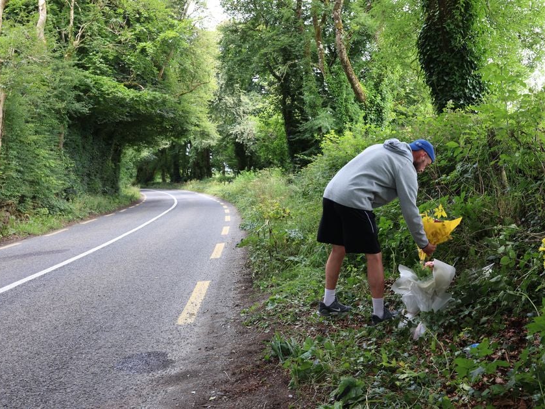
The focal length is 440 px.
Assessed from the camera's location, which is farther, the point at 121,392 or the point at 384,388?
the point at 121,392

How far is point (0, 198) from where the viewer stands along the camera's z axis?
13375mm

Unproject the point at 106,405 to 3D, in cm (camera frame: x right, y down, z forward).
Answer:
(-112, 137, 308)

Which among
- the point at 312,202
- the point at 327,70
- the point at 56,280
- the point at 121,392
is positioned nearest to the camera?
the point at 121,392

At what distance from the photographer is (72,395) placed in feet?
10.7

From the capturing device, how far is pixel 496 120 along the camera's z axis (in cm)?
411

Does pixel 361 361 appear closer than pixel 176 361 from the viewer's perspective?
Yes

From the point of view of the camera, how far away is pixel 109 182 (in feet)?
83.4

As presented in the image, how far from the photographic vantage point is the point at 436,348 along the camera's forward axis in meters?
2.99

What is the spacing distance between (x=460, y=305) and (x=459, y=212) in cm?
115

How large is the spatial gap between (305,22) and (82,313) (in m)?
15.7

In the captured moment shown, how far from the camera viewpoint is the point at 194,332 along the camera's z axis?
4446 millimetres

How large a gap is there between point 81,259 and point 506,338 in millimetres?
7627

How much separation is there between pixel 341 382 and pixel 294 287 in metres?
2.42

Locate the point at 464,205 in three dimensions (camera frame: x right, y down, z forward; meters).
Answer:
(1.88, 0.01, 4.15)

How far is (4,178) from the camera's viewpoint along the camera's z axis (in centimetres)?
1379

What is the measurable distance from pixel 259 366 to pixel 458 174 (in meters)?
3.04

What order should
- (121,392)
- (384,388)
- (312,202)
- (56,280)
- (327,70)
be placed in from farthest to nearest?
(327,70), (312,202), (56,280), (121,392), (384,388)

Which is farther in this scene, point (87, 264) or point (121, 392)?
point (87, 264)

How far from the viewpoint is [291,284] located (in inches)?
205

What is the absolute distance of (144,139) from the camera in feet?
89.5

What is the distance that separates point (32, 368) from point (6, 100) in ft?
41.8

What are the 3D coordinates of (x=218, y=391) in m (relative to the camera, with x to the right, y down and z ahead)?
(-0.39, 1.35, 3.21)
